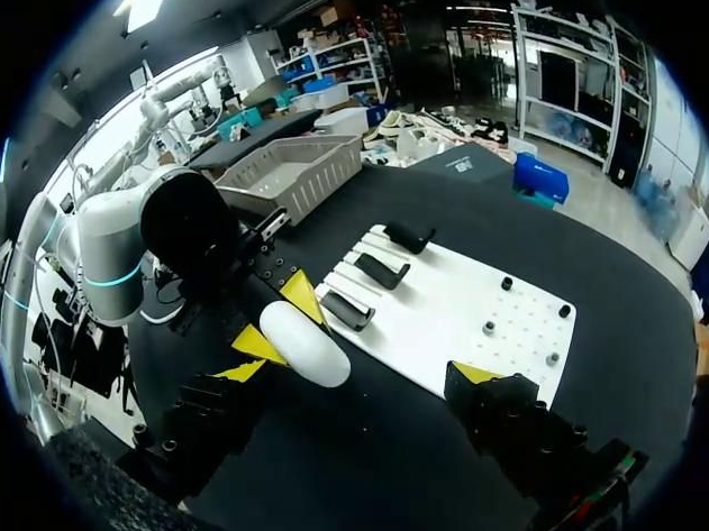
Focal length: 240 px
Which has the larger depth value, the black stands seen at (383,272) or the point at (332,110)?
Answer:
the point at (332,110)
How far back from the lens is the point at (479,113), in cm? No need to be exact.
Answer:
262 cm
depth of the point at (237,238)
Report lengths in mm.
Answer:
180 mm
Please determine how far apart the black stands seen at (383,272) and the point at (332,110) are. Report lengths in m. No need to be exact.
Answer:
2.60 m
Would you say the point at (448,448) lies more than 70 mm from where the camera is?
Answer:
yes
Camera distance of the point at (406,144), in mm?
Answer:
847 mm
